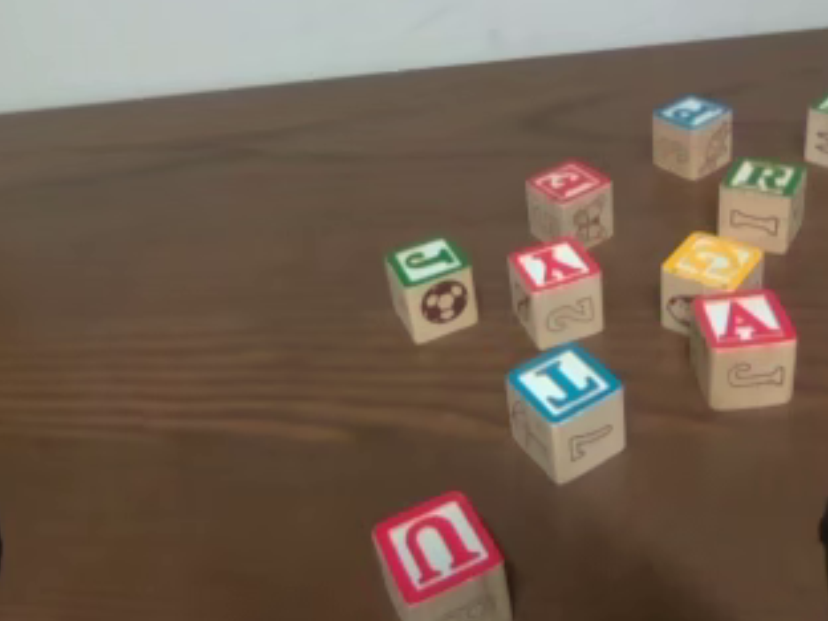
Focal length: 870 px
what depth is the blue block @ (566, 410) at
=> I'd estimate 28.4 centimeters.
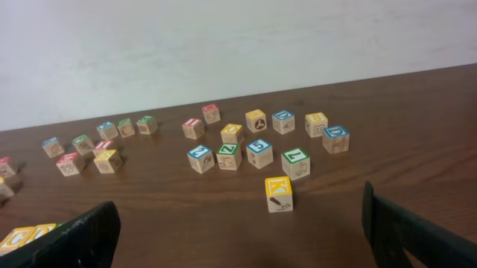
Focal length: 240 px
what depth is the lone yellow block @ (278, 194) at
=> I'd estimate 28.6 centimeters.
